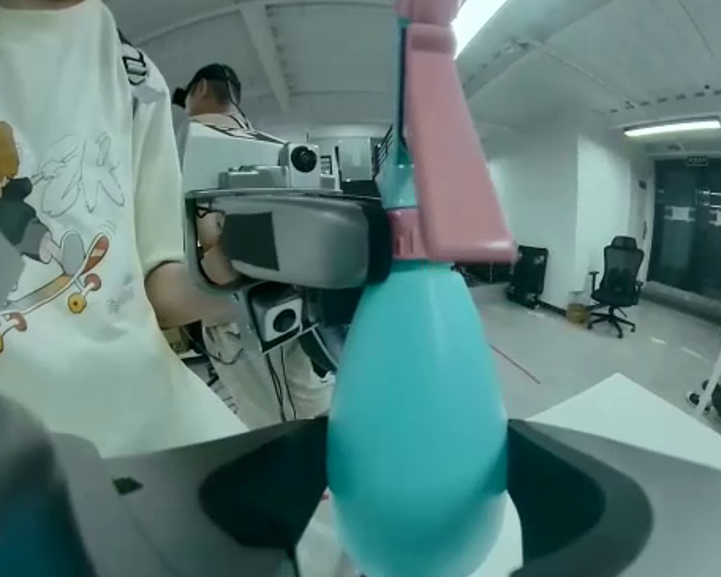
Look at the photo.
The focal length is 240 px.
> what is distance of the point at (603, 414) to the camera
0.34 m.
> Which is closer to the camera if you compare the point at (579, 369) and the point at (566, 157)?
The point at (579, 369).
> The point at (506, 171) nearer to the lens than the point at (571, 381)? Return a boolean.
False
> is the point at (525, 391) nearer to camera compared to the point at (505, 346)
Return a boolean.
True
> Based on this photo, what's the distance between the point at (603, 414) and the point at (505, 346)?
2.09 m.
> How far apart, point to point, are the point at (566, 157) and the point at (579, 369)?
2.68 m.
